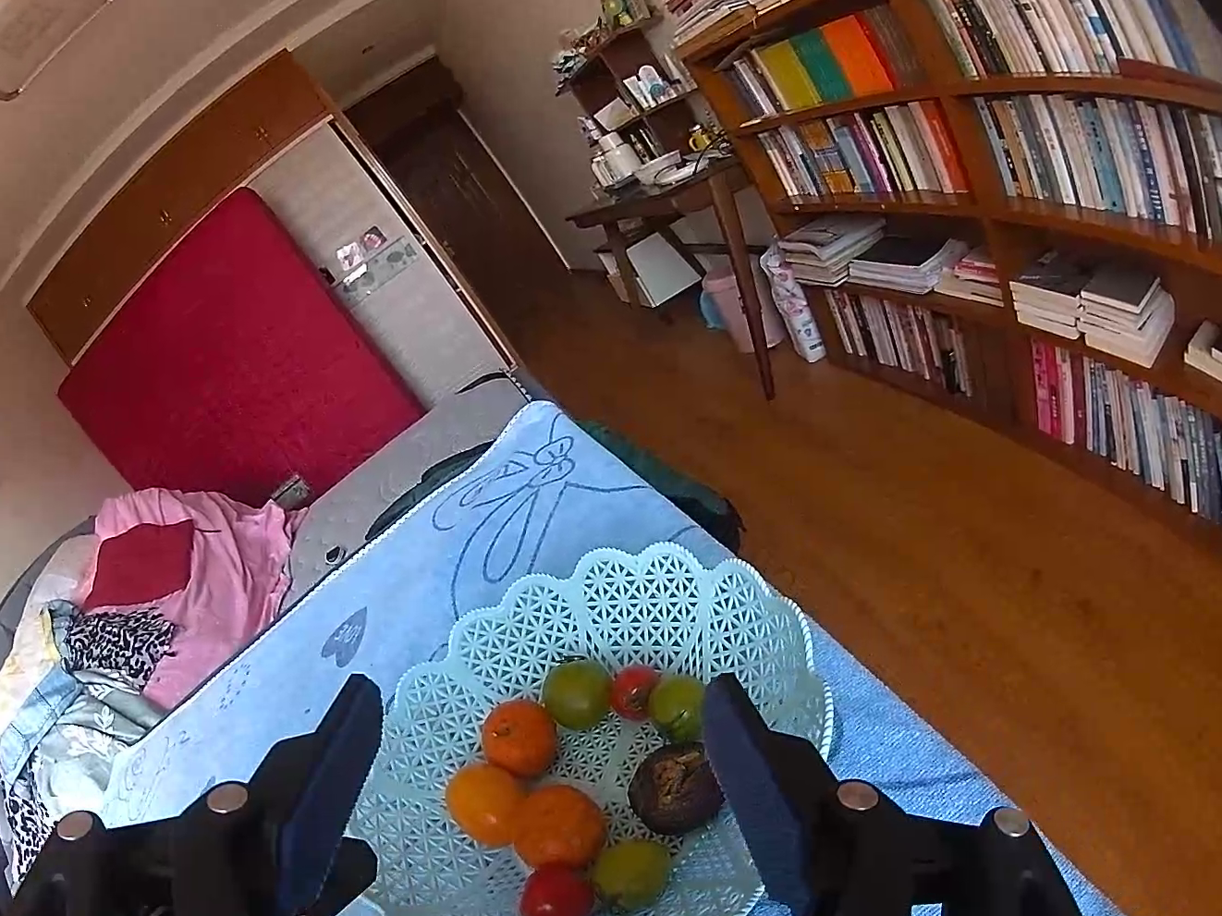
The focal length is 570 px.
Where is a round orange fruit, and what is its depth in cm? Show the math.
Pixel: (520, 736)
Endpoints: (486, 719), (555, 752)
Size in pixels = sqrt((555 - 486)^2 + (752 - 719)^2) = 76 px
Physical size ≈ 3.6 cm
Distance from the camera = focal length * physical size / size in pixels = 570 * 3.6 / 76 = 27.0 cm
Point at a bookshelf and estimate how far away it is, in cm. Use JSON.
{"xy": [993, 340], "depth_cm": 93.2}
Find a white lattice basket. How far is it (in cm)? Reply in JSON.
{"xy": [653, 606], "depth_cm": 27.9}
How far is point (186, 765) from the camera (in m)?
0.502
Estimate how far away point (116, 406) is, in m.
2.714
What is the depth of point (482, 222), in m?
4.813
